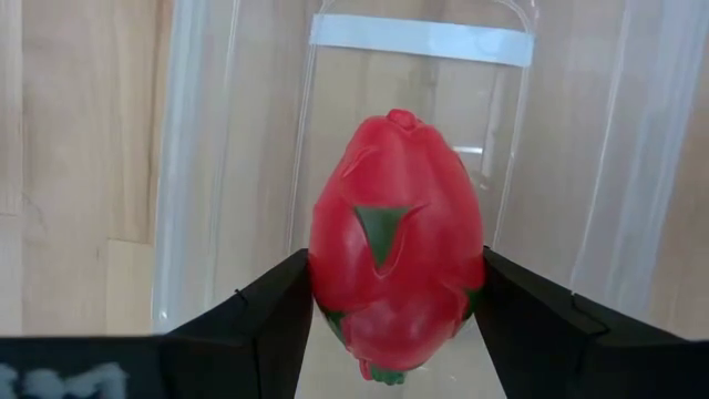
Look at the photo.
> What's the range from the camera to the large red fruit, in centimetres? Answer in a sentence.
The estimated depth of the large red fruit from the camera is 8.3 centimetres.
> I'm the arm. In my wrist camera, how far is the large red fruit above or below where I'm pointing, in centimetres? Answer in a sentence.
In the gripper frame, the vertical correction needed to align with the large red fruit is 2.0 centimetres up.
